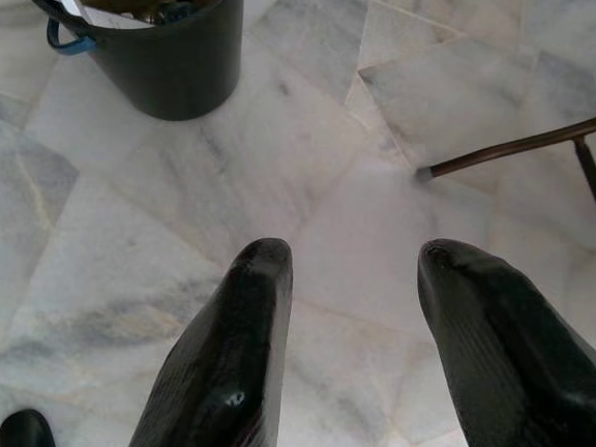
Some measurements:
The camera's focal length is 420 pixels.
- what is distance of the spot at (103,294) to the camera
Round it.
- 0.67m.
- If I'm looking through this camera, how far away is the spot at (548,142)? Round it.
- 0.70m.
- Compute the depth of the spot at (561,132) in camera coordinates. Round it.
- 0.69m.
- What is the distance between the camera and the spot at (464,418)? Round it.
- 0.08m.
